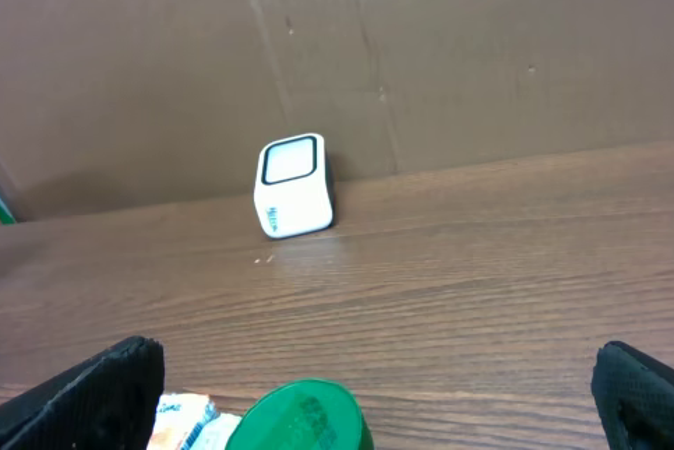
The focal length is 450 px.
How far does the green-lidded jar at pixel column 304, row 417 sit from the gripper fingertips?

12.8 cm

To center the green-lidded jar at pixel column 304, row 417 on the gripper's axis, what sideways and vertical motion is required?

left by 3.4 cm; down by 10.2 cm

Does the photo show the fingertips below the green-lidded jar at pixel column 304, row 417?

no

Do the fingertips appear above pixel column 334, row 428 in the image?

yes

